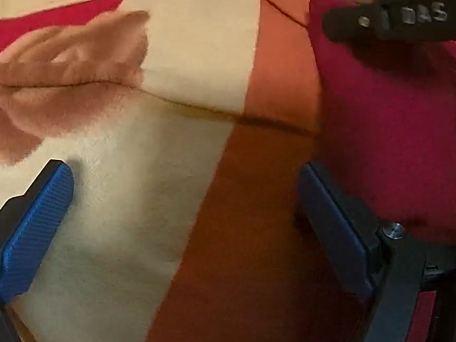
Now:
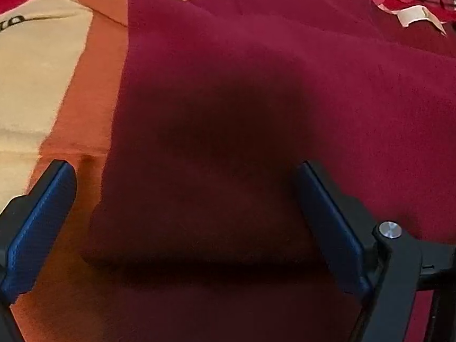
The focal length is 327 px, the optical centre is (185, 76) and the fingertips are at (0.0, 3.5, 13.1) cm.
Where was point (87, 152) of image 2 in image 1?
[284, 126]
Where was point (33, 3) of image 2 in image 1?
out of view
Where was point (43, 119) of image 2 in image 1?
[235, 84]
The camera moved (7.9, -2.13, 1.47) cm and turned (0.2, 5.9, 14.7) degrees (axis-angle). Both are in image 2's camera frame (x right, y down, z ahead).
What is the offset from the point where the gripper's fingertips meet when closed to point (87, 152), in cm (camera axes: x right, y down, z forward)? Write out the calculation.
Match in image 1: (284, 126)
Lens distortion: small
With the camera's turn undone = (284, 126) rotated by (-0.2, -5.9, -14.7) degrees = (258, 104)
Shift in x = 258 - 87 = 171 px
Pixels from centre = 258 - 185 = 73 px
Depth = (focal length * move right - pixels from centre * move ahead) / shift = (327 * 7.9 - 73 * 1.47) / 171 = (2583.3 - 107.31) / 171 = 2475.99 / 171 = 14.5 cm
Right of the camera: about -4.6 cm
Down from the camera: about 3.6 cm
Offset = (right, down, depth) - fingertips = (-4.6, 3.6, 14.5) - (0.0, 3.5, 13.1) = (-4.6, 0.1, 1.4) cm
Between the fingers? maybe
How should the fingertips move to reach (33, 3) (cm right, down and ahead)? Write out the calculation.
Match in image 1: out of view, so can't triangulate
Depth: about 22.6 cm
Right of the camera: about -11.6 cm
Down from the camera: about -5.6 cm
Offset = (right, down, depth) - fingertips = (-11.6, -5.6, 22.6) - (0.0, 3.5, 13.1) = (-11.6, -9.1, 9.5) cm
Between the fingers? no
